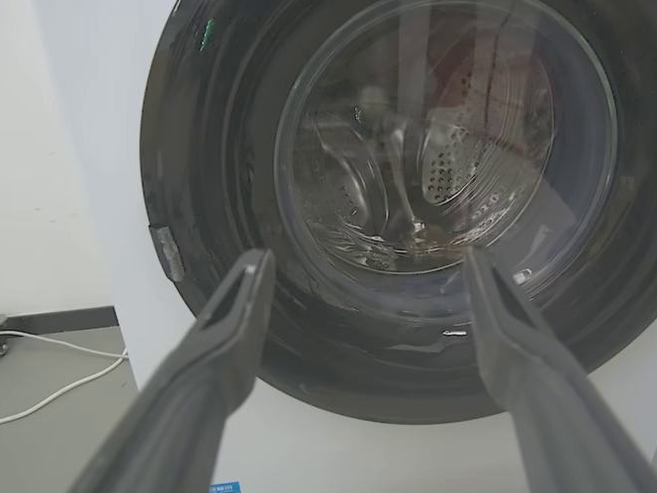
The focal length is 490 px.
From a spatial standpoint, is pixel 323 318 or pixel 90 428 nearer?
pixel 323 318

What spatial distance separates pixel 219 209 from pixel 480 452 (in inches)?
17.42

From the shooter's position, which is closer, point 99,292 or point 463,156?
point 463,156

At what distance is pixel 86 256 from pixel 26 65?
404 mm

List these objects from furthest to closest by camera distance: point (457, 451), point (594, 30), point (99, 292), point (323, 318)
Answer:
point (99, 292)
point (457, 451)
point (323, 318)
point (594, 30)

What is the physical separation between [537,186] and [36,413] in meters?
0.966

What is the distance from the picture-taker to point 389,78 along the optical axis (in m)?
0.414

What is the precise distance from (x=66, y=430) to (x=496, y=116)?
0.891 meters

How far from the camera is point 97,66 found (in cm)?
35.8

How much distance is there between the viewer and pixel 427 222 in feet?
1.624

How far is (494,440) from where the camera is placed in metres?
0.583

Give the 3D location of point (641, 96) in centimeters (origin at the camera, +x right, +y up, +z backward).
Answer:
(25.8, 12.4, -36.9)

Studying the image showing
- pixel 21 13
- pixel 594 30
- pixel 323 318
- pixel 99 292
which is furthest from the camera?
pixel 99 292

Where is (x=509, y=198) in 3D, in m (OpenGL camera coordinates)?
(0.187, 0.050, -0.485)

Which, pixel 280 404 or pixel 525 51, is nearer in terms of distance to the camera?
pixel 525 51

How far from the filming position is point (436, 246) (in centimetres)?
50.5

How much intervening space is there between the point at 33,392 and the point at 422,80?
38.87 inches

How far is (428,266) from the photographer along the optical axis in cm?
50.9

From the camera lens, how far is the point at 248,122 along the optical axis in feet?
1.250

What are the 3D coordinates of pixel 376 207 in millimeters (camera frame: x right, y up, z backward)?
(48, 39, -482)

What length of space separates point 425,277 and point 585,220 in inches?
6.58

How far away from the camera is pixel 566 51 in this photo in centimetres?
37.4

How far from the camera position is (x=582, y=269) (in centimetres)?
44.9
